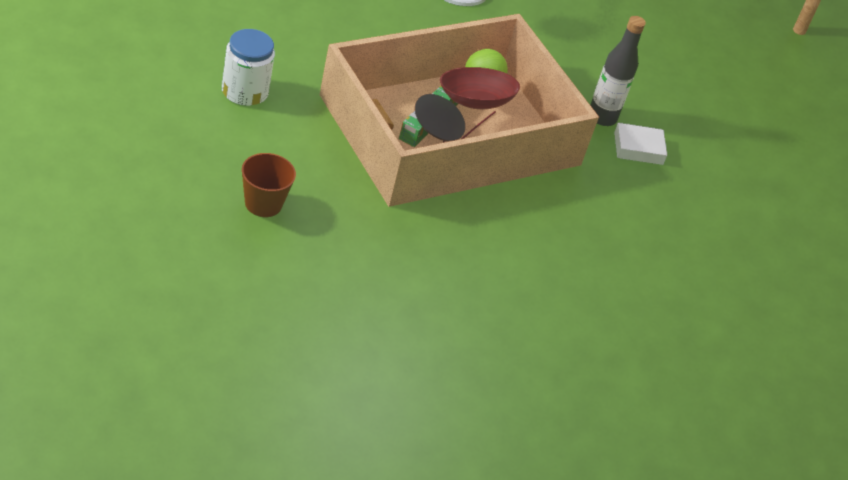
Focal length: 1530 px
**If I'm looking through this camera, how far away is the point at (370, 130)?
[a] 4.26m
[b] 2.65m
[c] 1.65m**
[b] 2.65m

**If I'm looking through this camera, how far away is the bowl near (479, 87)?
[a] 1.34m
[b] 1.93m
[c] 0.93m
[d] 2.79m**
[d] 2.79m

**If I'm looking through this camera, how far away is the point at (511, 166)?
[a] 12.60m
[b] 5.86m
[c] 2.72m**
[c] 2.72m

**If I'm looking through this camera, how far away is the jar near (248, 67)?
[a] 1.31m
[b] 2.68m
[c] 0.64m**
[b] 2.68m

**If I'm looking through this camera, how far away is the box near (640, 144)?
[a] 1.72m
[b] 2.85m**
[b] 2.85m

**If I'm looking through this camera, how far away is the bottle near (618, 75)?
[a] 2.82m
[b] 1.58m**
[a] 2.82m

